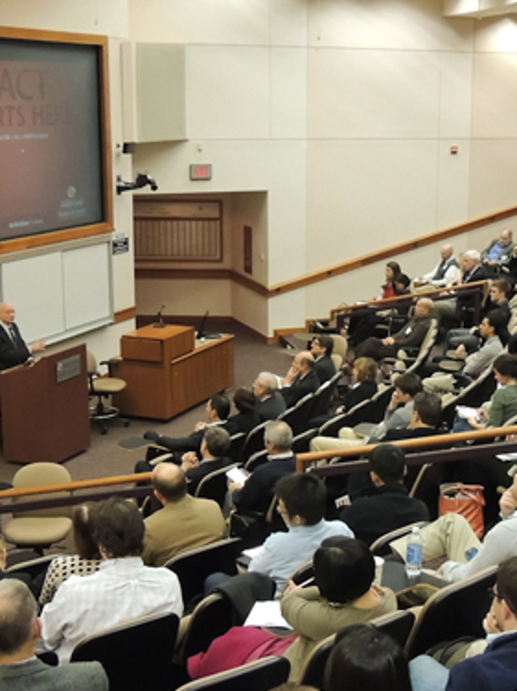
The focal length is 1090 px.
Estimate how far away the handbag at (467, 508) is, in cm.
519.5
